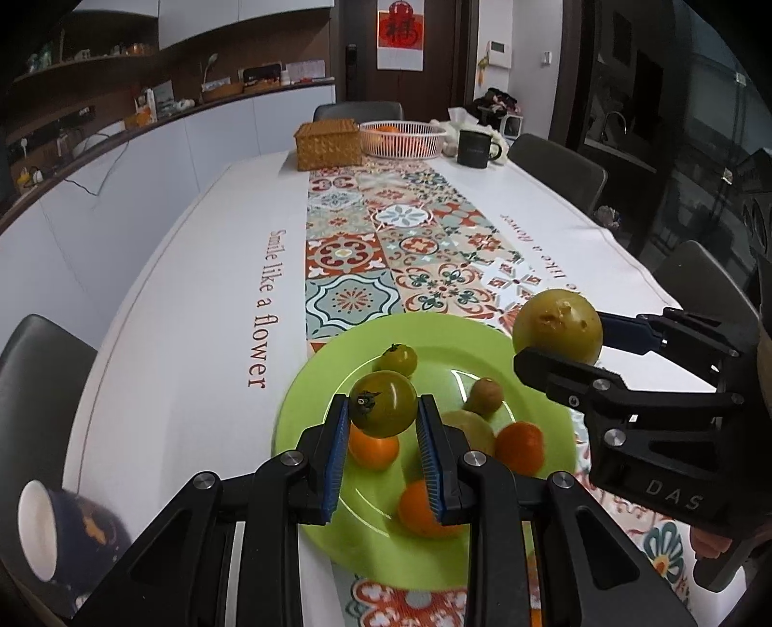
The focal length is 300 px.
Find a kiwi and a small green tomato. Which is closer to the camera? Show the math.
Kiwi: pixel (486, 397), depth ≈ 19.9 cm
Small green tomato: pixel (382, 403), depth ≈ 11.0 cm
Comparison: 11.0 < 19.9
Answer: small green tomato
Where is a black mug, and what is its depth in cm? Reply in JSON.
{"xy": [475, 148], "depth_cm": 62.5}
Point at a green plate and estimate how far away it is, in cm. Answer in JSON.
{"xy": [309, 401], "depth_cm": 20.7}
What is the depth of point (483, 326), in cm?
25.4
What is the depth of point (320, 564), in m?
0.142
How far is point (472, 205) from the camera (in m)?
0.484
